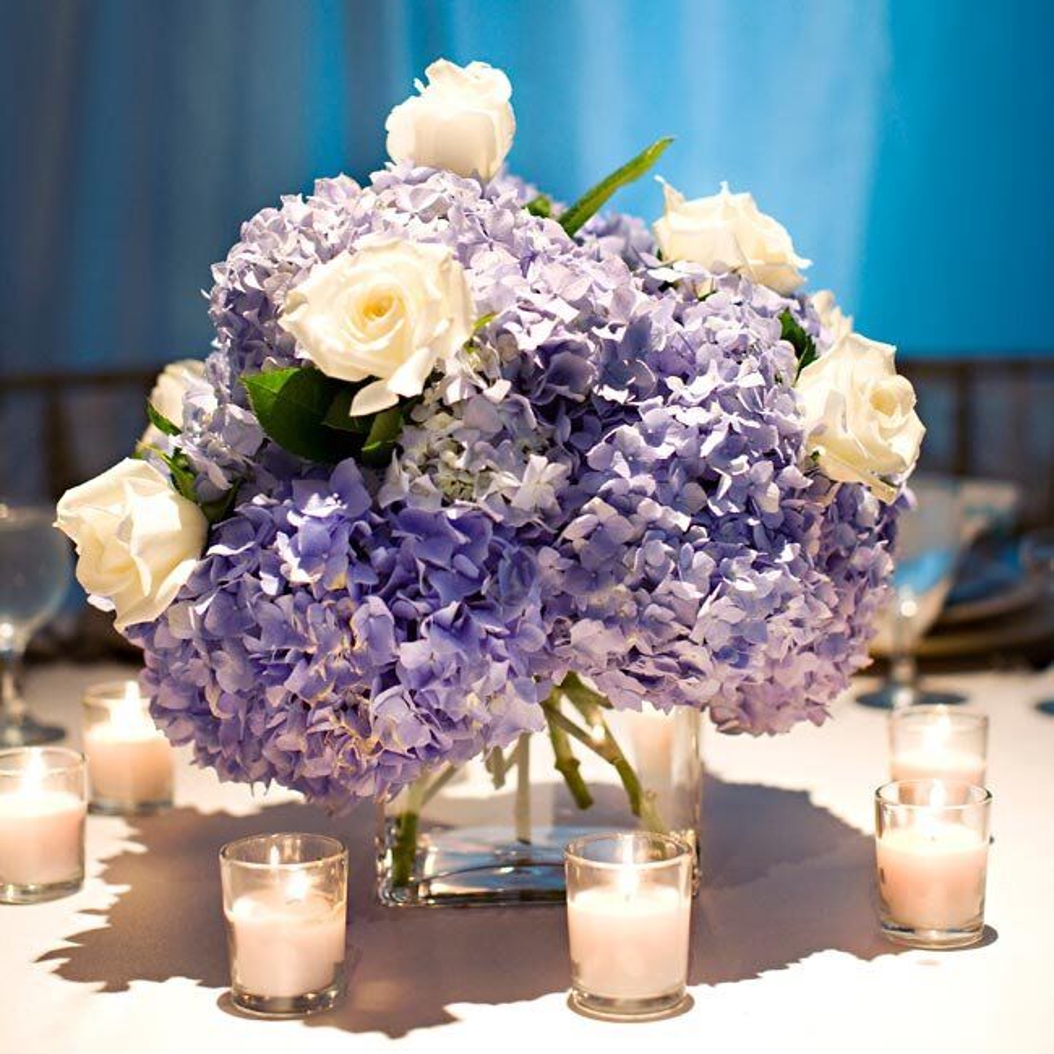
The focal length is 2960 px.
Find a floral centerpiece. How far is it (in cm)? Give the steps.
Pixel: (500, 477)
Edges: (78, 548), (908, 399)
Apparent span = √((908 − 78)² + (548 − 399)²) = 843 px
Actual span ≈ 32.3 cm
Depth = focal length × actual span ÷ apparent span = 2960 × 32.3 ÷ 843 = 113.4 cm
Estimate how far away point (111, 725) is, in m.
1.41
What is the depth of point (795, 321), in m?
1.23
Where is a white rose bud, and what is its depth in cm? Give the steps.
Pixel: (381, 317)
Edges: (297, 342), (469, 292)
Apparent span = √((469 − 297)² + (342 − 292)²) = 179 px
Actual span ≈ 6.6 cm
Depth = focal length × actual span ÷ apparent span = 2960 × 6.6 ÷ 179 = 109.1 cm
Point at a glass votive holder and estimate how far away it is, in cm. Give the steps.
Pixel: (628, 923)
Edges: (626, 1017), (629, 832)
Apparent span = √((629 − 626)² + (1017 − 832)²) = 185 px
Actual span ≈ 7.0 cm
Depth = focal length × actual span ÷ apparent span = 2960 × 7.0 ÷ 185 = 112.0 cm
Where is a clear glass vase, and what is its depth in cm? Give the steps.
Pixel: (539, 808)
Edges: (380, 869), (698, 749)
Apparent span = √((698 − 380)² + (869 − 749)²) = 340 px
Actual span ≈ 14.6 cm
Depth = focal length × actual span ÷ apparent span = 2960 × 14.6 ÷ 340 = 127.1 cm
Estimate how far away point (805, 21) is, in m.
1.88
